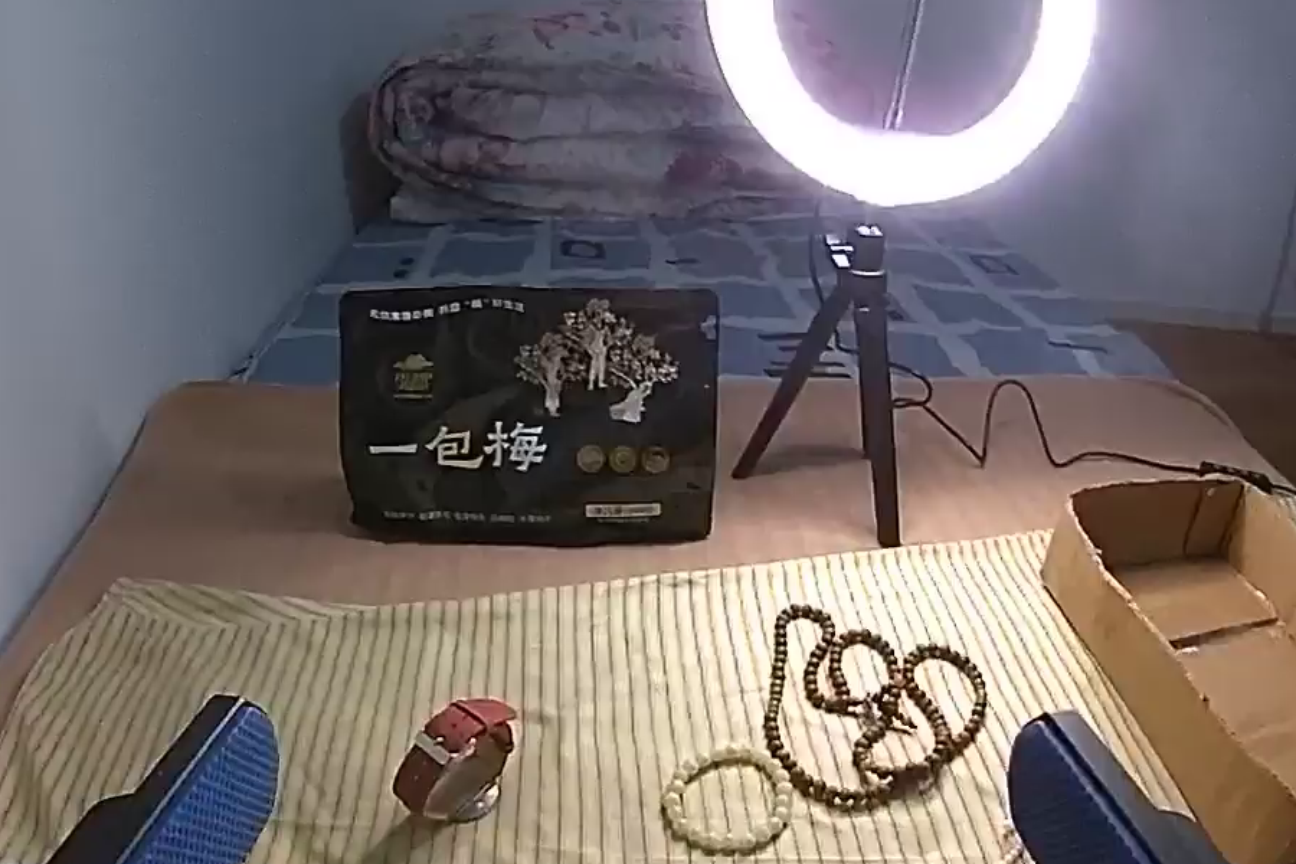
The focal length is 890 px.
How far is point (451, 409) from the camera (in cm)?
54.0
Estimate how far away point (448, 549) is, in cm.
54.6
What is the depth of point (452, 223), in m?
1.256
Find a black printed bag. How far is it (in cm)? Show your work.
Location: (497, 416)
Opposite edges: (340, 413), (714, 418)
Size in the image = √((714 − 340)² + (418 − 413)²) = 374 px
Real size ≈ 23.1 cm
Depth = focal length × real size ÷ size in the image = 890 × 23.1 ÷ 374 = 55.0 cm
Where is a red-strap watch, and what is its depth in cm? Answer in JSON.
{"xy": [450, 774], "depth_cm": 34.4}
